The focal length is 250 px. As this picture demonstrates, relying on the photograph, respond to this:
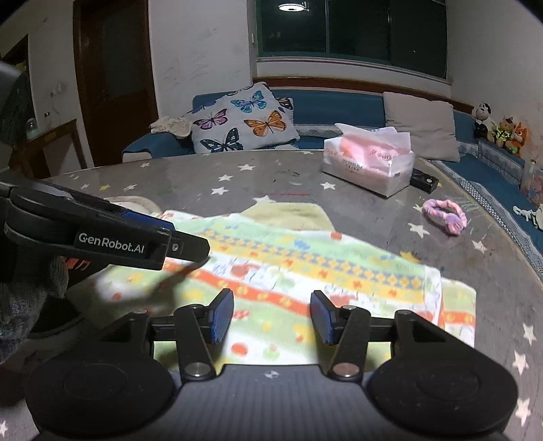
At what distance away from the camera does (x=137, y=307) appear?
15.9 cm

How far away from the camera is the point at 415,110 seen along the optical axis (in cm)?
136.9

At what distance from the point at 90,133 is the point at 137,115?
560 millimetres

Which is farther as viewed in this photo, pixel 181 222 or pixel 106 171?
pixel 106 171

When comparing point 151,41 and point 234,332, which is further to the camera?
point 151,41

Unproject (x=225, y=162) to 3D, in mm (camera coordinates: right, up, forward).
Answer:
(-82, 131, 437)

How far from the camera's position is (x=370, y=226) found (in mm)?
263

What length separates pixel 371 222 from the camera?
26.9 cm

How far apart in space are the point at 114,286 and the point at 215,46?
1912mm

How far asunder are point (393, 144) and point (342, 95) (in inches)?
58.28

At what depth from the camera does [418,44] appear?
1699mm

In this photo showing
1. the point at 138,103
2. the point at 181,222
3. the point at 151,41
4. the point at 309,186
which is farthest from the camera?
the point at 138,103

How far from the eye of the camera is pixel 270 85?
68.43 inches

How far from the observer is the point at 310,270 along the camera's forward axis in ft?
0.61

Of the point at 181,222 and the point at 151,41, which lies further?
the point at 151,41

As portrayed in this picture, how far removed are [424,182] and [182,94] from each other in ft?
6.18

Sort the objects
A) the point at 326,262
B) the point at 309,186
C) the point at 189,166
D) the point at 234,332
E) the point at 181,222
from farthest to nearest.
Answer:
the point at 189,166, the point at 309,186, the point at 181,222, the point at 326,262, the point at 234,332

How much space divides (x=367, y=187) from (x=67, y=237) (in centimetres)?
33.7

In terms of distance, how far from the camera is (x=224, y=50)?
1447 millimetres

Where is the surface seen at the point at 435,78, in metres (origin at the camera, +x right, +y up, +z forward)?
(1.682, 1.607, 1.804)

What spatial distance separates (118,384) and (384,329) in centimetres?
9.1

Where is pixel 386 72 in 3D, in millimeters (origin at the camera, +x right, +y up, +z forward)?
(1068, 1518, 1813)

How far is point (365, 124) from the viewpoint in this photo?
5.110 feet
